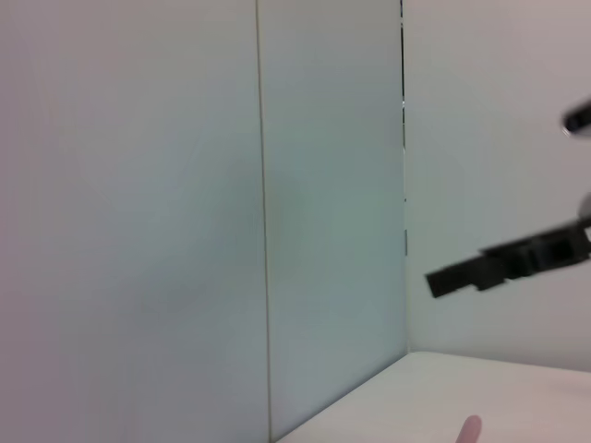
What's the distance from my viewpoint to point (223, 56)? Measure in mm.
Around 512 mm.
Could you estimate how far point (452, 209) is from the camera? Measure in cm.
The camera is 85 cm from point (452, 209).
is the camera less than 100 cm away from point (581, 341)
Yep.
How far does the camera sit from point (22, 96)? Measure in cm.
Estimated at 36 cm.
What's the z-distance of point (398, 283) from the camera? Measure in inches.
Around 35 in.
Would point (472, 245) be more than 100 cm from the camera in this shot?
Nope.
